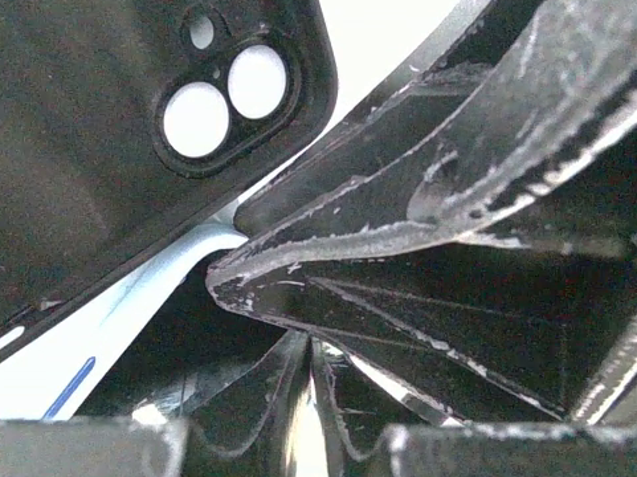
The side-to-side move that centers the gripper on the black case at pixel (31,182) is 4.8 centimetres left.
